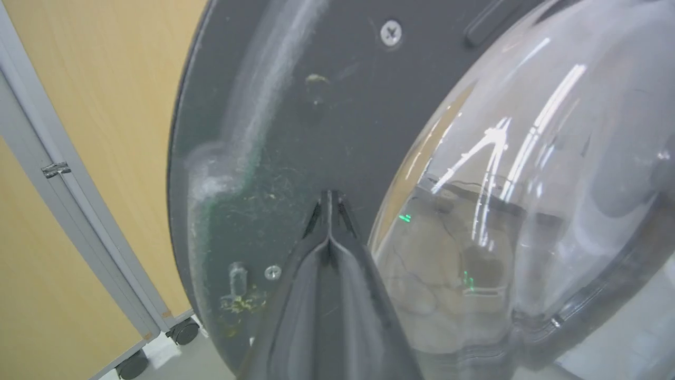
Work out how far the surface at (98, 112) is from the surface at (88, 135). Give it in millimeters.
46 millimeters
Depth estimate for the surface at (88, 135), please. Give it in millimeters.
456 millimeters
What is the depth value of the surface at (98, 235), in millimeters?
516 millimeters
Give me the range from the camera to the surface at (98, 112). Give it in millimeters.
453 millimeters
What is the distance between the camera and the surface at (159, 315), in millimeters?
658 millimeters
Work out whether the surface at (85, 148) or the surface at (113, 235) is the more distant one.
the surface at (113, 235)
What is the depth value of the surface at (191, 363), in millimeters?
661 millimeters
